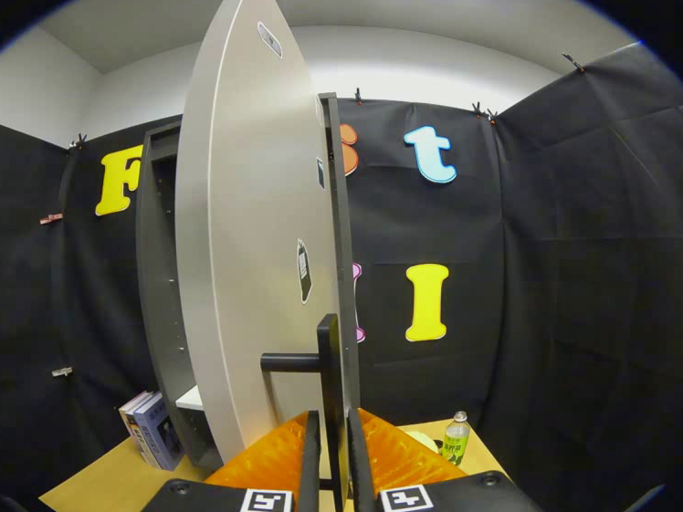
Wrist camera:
[INFO] farther from lens, pixel (x=126, y=267) or pixel (x=559, y=381): Pixel (x=126, y=267)
[INFO] pixel of the bottle: (x=456, y=438)
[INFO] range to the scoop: Not in this picture
